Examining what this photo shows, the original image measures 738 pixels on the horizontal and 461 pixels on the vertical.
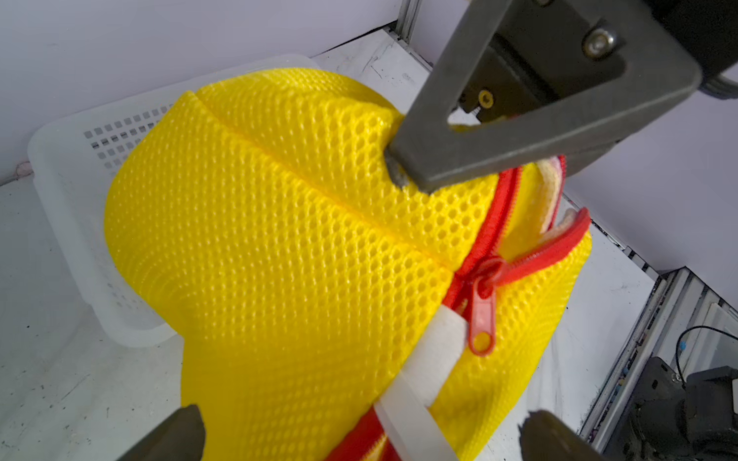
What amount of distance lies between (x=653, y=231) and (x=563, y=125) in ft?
2.303

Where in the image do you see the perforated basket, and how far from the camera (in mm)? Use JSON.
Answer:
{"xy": [70, 153], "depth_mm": 370}

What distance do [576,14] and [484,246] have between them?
65mm

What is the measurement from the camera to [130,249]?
0.122 meters

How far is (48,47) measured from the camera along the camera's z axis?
1.194ft

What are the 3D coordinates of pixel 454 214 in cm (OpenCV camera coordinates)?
(2.3, -0.4, 9.1)

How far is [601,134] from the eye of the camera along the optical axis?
92 millimetres

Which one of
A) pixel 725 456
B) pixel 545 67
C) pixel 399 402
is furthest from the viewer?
pixel 725 456

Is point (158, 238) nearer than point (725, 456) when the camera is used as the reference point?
Yes

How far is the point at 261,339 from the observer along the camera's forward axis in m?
0.103

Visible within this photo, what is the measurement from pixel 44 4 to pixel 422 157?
469mm

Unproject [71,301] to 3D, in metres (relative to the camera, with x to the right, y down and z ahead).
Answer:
(-0.344, 0.078, 0.380)

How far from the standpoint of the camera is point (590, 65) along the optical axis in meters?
0.096

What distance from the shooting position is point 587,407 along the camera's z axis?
0.452 m

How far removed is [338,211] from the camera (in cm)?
9.7

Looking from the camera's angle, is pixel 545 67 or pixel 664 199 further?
pixel 664 199

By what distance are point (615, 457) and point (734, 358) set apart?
0.310 meters

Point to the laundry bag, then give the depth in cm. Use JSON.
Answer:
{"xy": [285, 255], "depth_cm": 10.0}

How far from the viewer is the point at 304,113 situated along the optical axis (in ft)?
0.316
